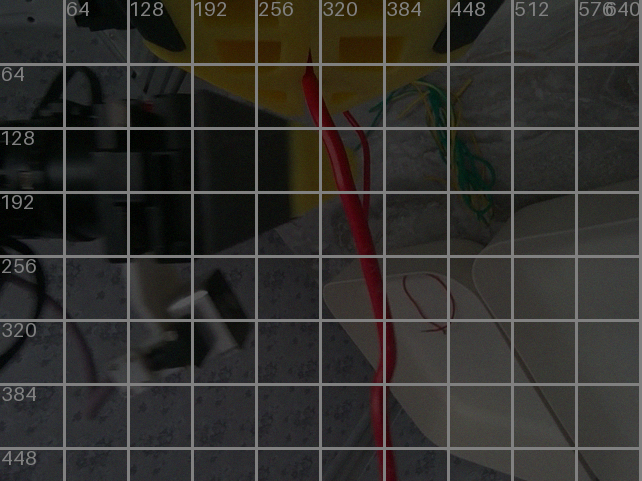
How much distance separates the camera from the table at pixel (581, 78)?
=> 11.1 in.
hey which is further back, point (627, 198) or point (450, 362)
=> Point (450, 362).
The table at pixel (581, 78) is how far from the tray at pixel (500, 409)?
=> 19.6 in.
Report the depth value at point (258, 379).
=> 27.8 in.
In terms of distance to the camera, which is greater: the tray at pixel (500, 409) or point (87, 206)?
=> The tray at pixel (500, 409).
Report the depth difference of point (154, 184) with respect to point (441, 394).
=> -20.5 in.
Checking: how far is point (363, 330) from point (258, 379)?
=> 9.3 in.
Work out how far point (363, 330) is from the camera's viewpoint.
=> 23.6 in.
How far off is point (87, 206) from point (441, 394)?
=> 25.5 in.
